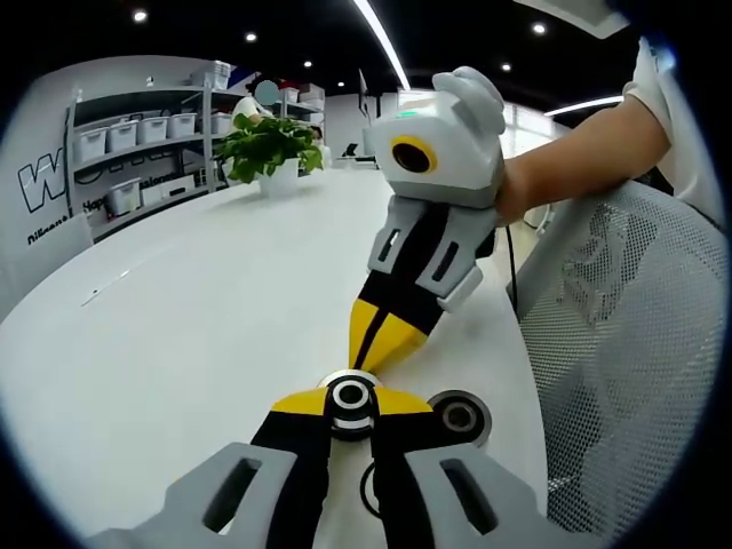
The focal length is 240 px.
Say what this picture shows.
Two grippers with yellow tips meet at a small ring-shaped part over a white table in a workspace.
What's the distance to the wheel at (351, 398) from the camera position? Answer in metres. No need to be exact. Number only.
0.13
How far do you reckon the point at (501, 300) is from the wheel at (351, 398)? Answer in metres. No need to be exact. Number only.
0.20
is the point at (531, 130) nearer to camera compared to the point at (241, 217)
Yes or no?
No
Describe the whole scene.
A white table fills much of the view, with a yellow-tipped gripper in the foreground holding a small round part and a second, hand-held gripper reaching towards it. Another dark round part lies on the table nearby, and a leafy green plant in a white pot stands further back. Behind the table are grey shelves with storage bins, and a grey mesh chair back is on the right.
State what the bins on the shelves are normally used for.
Storing and organising items
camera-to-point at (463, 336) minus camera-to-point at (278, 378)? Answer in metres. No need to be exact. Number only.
0.04
